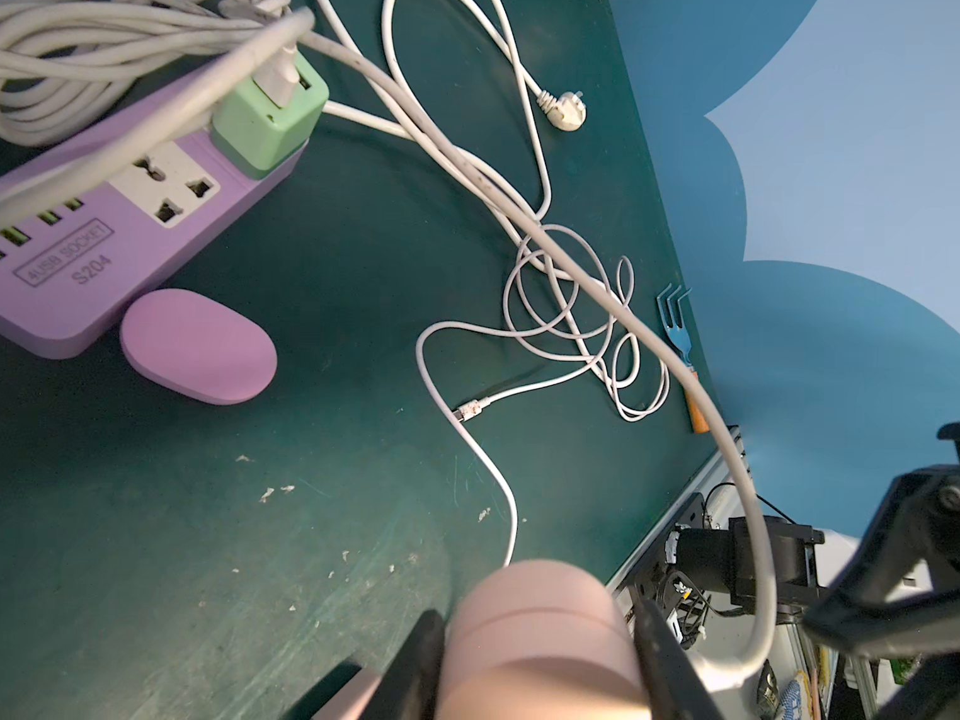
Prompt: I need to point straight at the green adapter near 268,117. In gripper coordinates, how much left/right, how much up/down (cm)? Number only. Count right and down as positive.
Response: (-11.4, -9.9)

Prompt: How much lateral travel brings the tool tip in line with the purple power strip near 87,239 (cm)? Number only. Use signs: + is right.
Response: -17.3

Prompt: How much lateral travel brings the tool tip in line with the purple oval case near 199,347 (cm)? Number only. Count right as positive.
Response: -15.0

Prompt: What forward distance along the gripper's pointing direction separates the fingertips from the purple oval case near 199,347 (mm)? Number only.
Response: 113

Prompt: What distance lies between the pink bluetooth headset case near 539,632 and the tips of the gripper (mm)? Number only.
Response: 22

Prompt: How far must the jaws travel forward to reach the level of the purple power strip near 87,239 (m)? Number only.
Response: 0.107

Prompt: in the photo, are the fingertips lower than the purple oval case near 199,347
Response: yes

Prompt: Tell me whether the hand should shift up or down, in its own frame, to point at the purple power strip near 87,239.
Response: up

